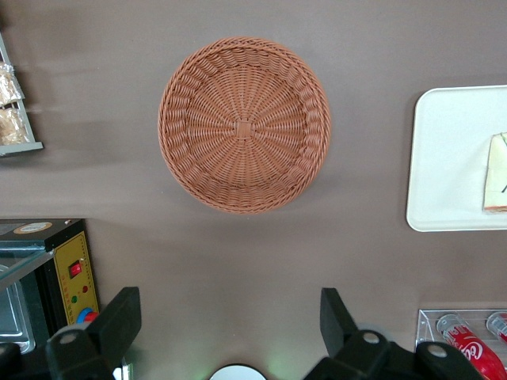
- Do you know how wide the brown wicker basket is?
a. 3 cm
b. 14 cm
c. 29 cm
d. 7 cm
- c.
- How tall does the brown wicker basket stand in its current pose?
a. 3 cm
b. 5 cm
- b.
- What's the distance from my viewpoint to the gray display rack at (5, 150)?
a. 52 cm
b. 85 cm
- a.
